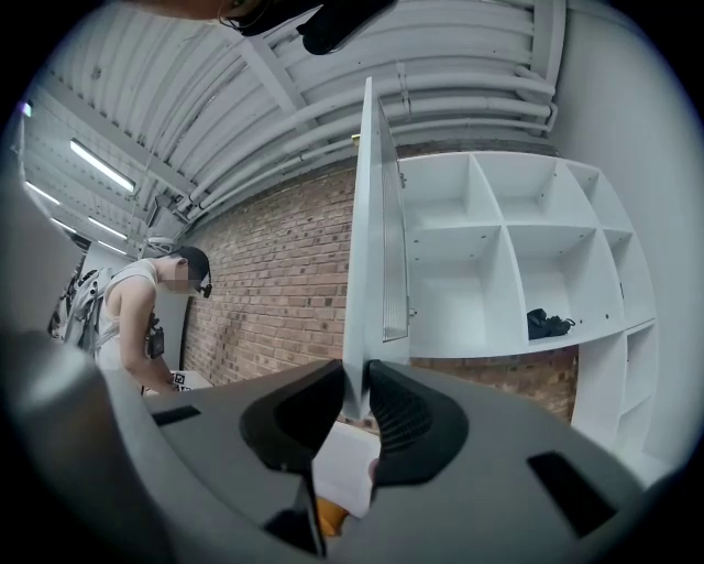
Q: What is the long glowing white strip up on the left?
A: It is a ceiling light.
Q: Depth reading at the white cabinet door located at (369, 220)? Measure in mm. Just the number.
A: 125
Q: Camera-to-pixel (234, 166) range? Measure in mm. Just the number.
A: 1422
Q: please estimate depth for the brick wall located at (275, 275)
Measure in mm. Just the number.
A: 985
Q: distance camera pixel (273, 134)
Measure in mm. Just the number.
A: 880
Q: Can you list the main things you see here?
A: A person, shelves, an open cabinet door, a brick wall, pipes, ceiling lights and gripper jaws.
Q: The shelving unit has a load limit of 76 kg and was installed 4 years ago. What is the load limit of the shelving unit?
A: 76 kg
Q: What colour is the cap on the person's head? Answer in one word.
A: Black
